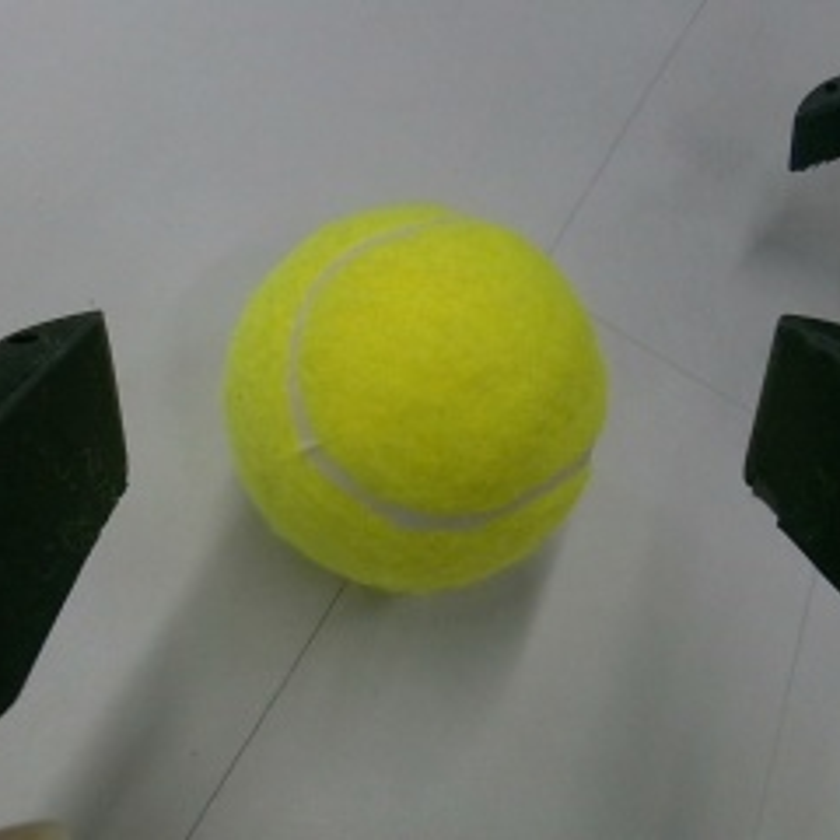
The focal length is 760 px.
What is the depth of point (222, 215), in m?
0.189
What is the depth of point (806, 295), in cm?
22.5
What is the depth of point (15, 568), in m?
0.076
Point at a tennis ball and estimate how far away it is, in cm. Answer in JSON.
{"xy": [418, 372], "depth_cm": 10.5}
